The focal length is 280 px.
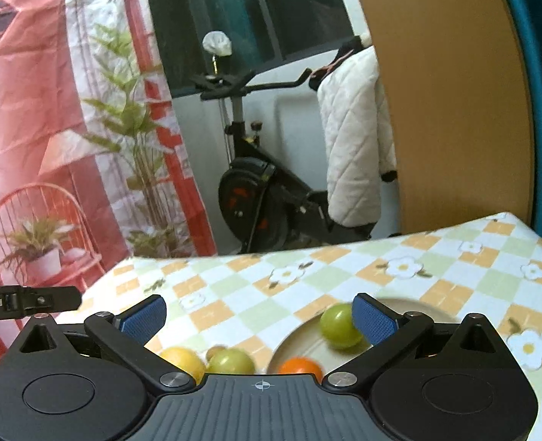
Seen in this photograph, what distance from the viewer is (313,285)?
399 millimetres

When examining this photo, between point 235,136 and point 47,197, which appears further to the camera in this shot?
point 235,136

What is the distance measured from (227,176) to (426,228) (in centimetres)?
103.0

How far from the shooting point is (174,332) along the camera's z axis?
14.18 inches

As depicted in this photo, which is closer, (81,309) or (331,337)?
(331,337)

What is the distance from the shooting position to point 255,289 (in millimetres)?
421

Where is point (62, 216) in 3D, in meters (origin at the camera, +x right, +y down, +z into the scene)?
(-0.722, -0.019, 0.801)

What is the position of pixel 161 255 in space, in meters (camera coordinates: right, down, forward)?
(-0.445, 0.142, 1.103)

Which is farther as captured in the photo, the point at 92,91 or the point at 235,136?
the point at 235,136

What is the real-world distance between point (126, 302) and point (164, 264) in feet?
0.453

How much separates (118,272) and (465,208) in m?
0.794

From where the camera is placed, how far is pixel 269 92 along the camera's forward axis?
1413mm

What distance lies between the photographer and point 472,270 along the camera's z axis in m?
0.315

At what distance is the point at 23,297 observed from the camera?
124mm

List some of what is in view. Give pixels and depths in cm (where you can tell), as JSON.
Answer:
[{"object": "table", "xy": [444, 268], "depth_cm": 34.1}, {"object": "beige plate", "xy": [417, 308]}, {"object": "orange", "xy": [299, 366], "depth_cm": 22.2}, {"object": "white quilted cover", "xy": [353, 146], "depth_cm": 73.2}, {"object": "red printed backdrop", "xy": [24, 123]}, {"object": "exercise bike", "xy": [257, 191], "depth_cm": 129.7}]

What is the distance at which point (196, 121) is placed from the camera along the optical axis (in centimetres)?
153.0

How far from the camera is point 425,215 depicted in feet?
1.864

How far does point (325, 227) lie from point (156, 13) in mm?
1648
